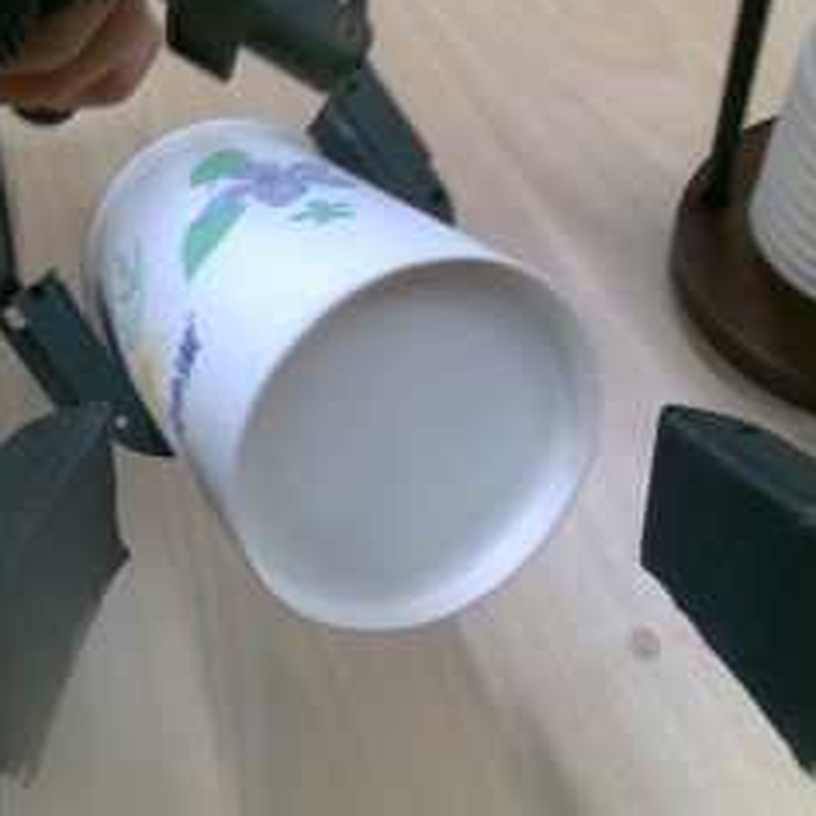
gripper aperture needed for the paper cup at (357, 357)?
Roughly 1.8 in

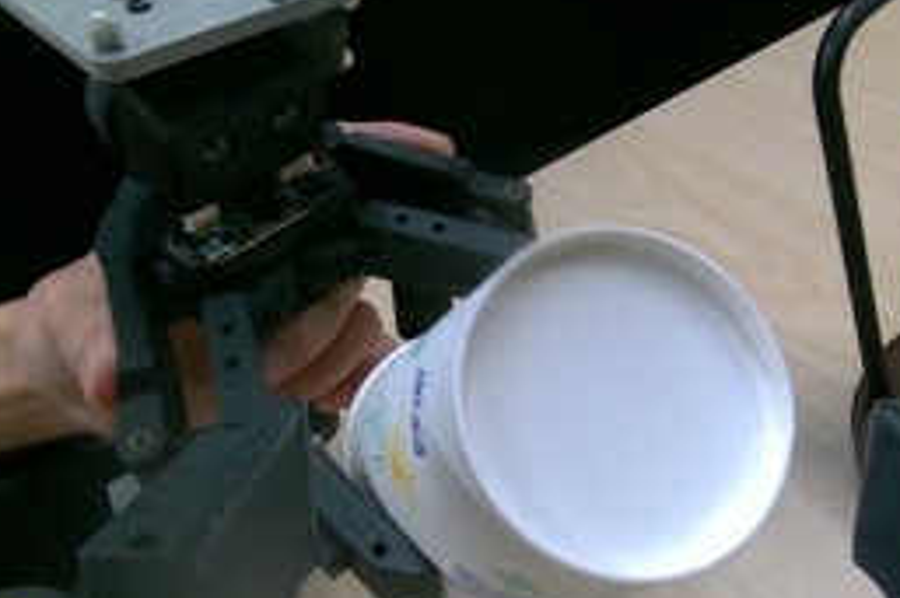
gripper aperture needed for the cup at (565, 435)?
Roughly 1.9 in

